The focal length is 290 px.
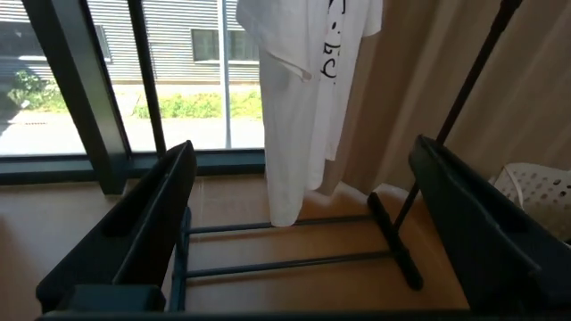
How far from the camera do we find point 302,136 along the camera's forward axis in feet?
1.977
